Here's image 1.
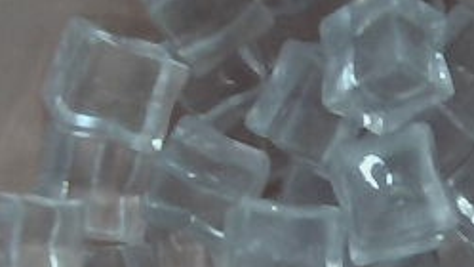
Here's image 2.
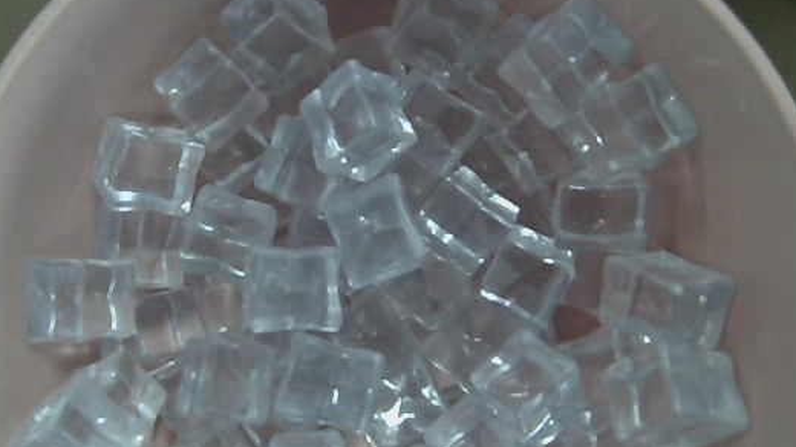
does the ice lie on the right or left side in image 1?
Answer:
left
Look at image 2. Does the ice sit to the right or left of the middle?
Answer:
left
